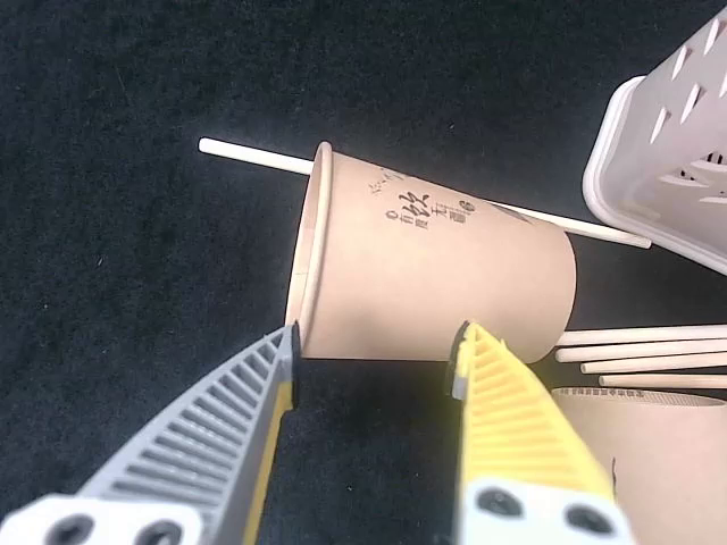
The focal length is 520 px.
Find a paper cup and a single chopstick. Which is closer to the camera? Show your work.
Paper cup: pixel (432, 278), depth ≈ 15.3 cm
Single chopstick: pixel (244, 153), depth ≈ 22.5 cm
Depths: 15.3 < 22.5
Closer: paper cup
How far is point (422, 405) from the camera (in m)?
0.210
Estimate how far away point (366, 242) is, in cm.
14.7
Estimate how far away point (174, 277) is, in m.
0.217
